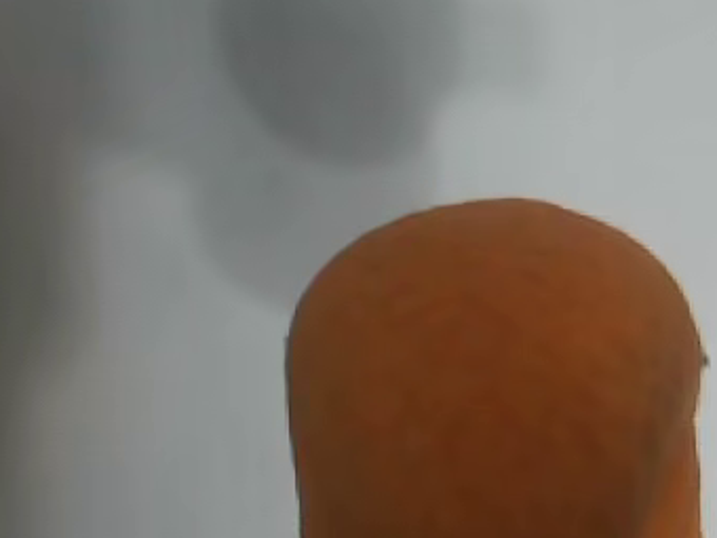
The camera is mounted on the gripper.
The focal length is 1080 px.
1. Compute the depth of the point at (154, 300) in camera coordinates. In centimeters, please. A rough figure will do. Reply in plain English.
The distance between the lens and the point at (154, 300) is 32 centimeters.
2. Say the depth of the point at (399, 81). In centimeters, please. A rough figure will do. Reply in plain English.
The estimated depth of the point at (399, 81) from the camera is 30 centimeters.
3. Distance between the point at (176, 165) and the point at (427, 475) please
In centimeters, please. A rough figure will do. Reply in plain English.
From the point at (176, 165) to the point at (427, 475) it is 22 centimeters.
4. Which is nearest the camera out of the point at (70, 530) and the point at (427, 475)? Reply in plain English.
Of the point at (70, 530) and the point at (427, 475), nearest the camera position is the point at (427, 475).
